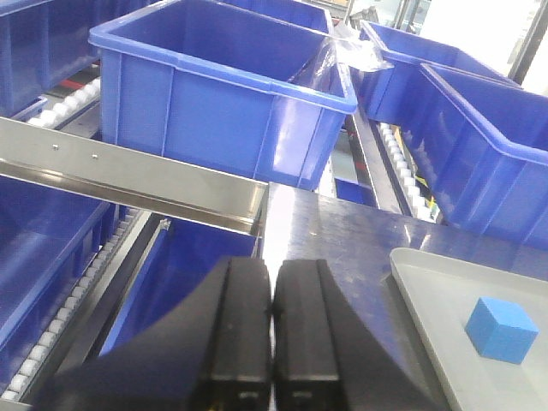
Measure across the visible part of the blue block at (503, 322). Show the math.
True size ≈ 4.9 cm
Opposite edges: (493, 358), (510, 302)
Size in the image = √((510 - 493)² + (358 - 302)²) = 59 px
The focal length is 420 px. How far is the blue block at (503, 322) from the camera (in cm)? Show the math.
Distance = focal length · true size / size in the image = 420 · 4.9 / 59 = 34.9 cm
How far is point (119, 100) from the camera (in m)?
0.56
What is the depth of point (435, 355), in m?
0.32
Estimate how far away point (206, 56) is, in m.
0.93
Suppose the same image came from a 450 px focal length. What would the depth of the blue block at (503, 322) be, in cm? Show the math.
Distance = focal length · true size / size in the image = 450 · 4.9 / 59 = 37.4 cm
